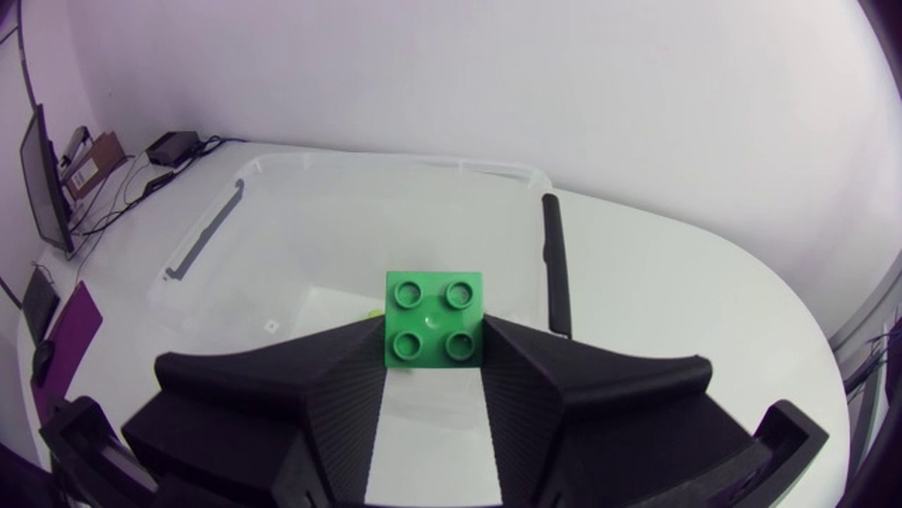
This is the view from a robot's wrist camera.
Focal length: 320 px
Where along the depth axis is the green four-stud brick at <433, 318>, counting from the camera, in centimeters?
Close to 9.7 cm.
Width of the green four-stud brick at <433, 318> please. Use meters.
Just about 0.030 m.
